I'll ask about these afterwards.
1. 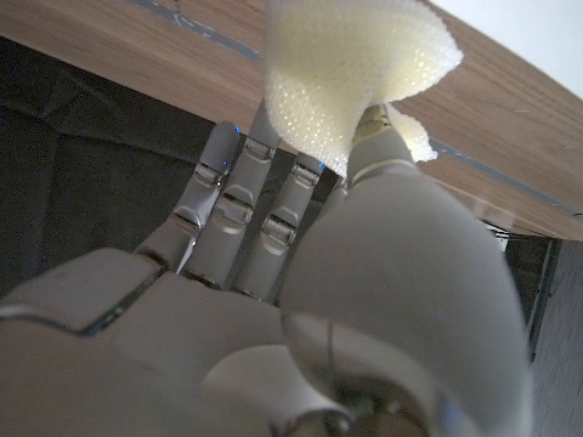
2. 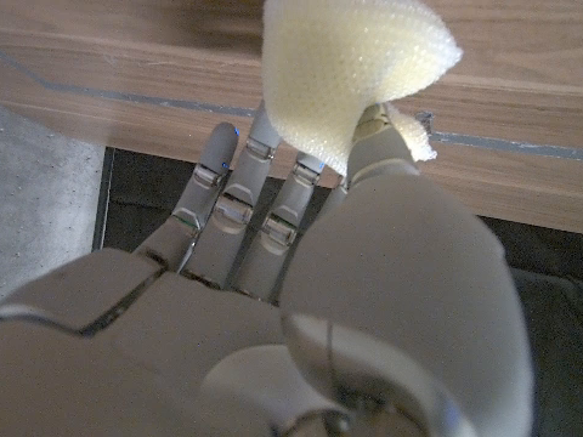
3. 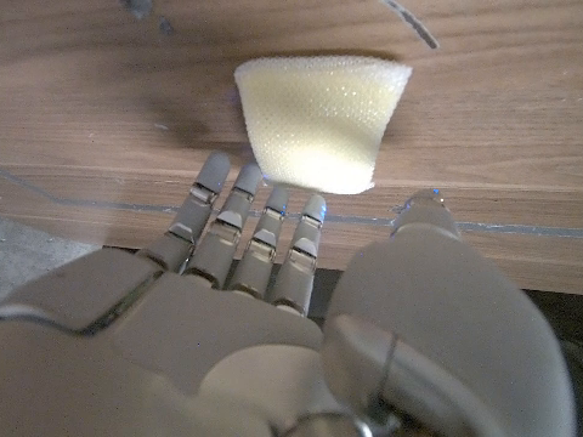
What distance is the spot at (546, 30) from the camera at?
4.4 in
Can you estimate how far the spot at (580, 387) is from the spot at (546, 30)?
22.1 in
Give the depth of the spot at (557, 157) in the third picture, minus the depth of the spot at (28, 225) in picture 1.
-9.3 in
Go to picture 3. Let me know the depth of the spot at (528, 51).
4.7 in
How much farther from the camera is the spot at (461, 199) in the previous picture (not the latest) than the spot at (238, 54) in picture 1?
6.7 in
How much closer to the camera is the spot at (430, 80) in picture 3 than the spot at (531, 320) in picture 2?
13.3 in
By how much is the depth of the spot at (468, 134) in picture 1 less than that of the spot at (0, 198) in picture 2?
4.3 in
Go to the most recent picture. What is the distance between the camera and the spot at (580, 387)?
17.6 in
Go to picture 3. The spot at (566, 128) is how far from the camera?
6.1 in
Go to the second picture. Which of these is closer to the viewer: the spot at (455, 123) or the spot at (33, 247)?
The spot at (455, 123)
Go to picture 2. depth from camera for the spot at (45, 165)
19.4 in
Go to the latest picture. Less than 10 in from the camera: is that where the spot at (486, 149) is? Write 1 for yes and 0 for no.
1
